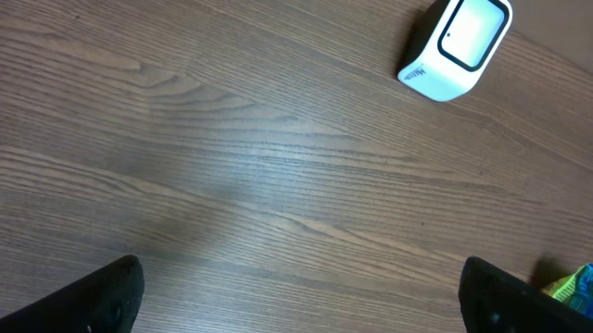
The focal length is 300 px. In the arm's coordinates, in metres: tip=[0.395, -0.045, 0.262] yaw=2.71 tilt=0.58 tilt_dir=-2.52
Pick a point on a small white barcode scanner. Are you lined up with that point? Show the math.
Small white barcode scanner: pixel (461, 27)
Spot straight below the gripper: (225, 202)
Error right in the picture ≈ 0.268 m
Error up in the picture ≈ 0.217 m
Picture right, in the arm's axes = (cos(yaw), sin(yaw)) = (cos(2.71), sin(2.71)) = (-0.908, 0.418)
Picture up, in the arm's axes = (-sin(yaw), cos(yaw)) = (-0.418, -0.908)
Move = error right × picture right + error up × picture up = 0.268 × (-0.908, 0.418) + 0.217 × (-0.418, -0.908) = (-0.334, -0.085) m
Target = tip + move = (0.395, -0.045) + (-0.334, -0.085) = (0.061, -0.130) m
Length of the move = √((-0.334)² + (-0.085)²) = 0.345 m
Lined up (within 0.02 m)? 0.345 ≥ 0.02, so no
